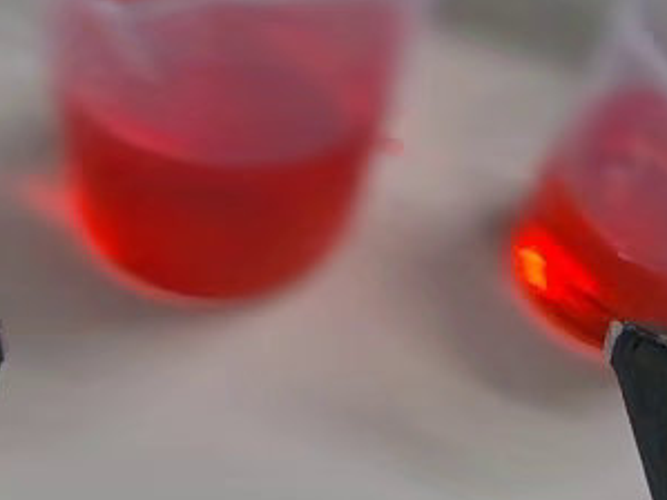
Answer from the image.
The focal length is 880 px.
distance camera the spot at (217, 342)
~0.227 m

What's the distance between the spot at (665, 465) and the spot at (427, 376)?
~0.140 m

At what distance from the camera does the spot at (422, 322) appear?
~0.242 m

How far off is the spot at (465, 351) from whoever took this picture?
~0.239 m

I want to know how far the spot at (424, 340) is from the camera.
~0.239 m

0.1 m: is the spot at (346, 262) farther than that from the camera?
Yep

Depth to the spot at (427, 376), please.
~0.232 m

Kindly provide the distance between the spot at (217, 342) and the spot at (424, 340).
~0.055 m

